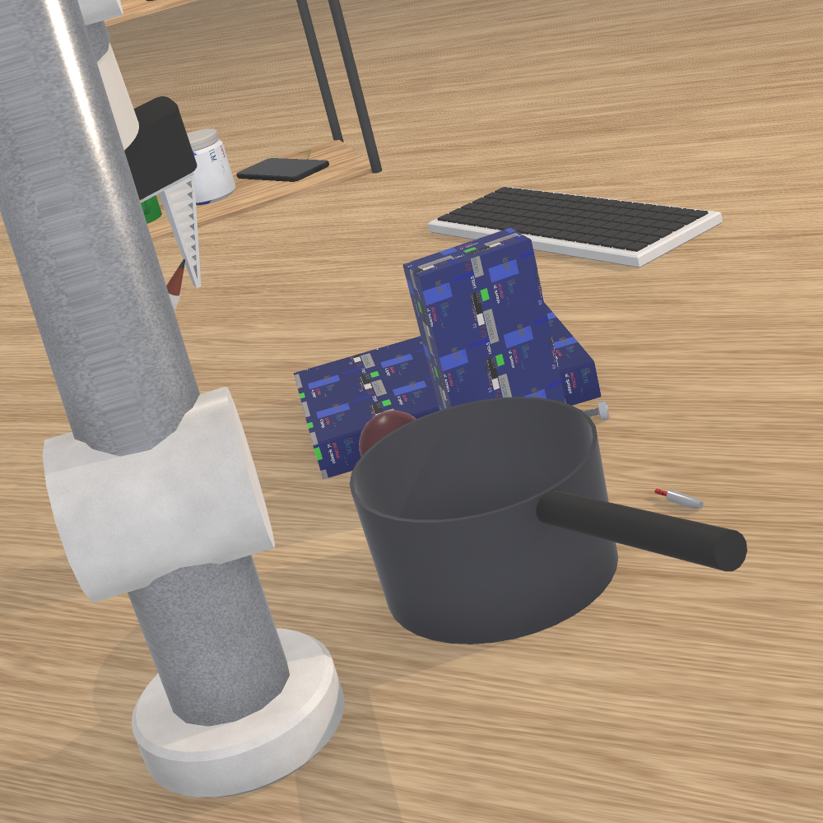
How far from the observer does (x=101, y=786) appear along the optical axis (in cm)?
86.2

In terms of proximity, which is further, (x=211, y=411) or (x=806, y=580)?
(x=806, y=580)

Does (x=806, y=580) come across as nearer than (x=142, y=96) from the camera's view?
Yes

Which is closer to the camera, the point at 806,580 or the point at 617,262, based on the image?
the point at 806,580

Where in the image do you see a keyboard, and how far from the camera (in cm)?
[580,224], 155.6 cm

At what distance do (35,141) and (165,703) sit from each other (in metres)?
0.351

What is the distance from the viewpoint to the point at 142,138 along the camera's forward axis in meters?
1.033

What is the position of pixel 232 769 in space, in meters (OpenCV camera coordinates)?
(-0.104, 0.209, 0.811)

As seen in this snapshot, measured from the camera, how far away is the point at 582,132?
1.964 meters

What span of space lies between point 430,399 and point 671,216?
0.464 metres

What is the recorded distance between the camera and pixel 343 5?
144.07 inches

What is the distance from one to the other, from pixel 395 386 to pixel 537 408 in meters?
0.257

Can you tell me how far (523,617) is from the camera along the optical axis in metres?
0.893

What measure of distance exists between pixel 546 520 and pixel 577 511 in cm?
3.7

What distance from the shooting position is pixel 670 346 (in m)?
1.248

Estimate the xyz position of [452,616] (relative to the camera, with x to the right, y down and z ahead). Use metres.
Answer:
(0.026, 0.133, 0.899)

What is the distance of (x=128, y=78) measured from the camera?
11.174 ft

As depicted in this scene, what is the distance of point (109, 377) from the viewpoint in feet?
2.489

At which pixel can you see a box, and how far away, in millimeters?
(485, 321), 1030 millimeters
